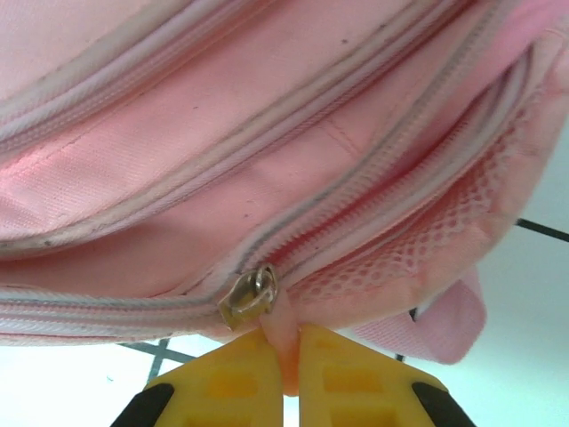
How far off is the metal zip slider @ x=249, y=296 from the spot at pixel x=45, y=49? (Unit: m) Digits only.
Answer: 0.088
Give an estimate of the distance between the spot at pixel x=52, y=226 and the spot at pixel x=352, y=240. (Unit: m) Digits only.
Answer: 0.088
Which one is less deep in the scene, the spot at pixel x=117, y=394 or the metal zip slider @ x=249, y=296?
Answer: metal zip slider @ x=249, y=296
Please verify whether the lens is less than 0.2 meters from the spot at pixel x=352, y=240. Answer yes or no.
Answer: yes
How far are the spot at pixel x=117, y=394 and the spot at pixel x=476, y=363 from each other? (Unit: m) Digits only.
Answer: 0.155
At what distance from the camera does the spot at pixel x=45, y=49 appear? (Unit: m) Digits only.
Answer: 0.095
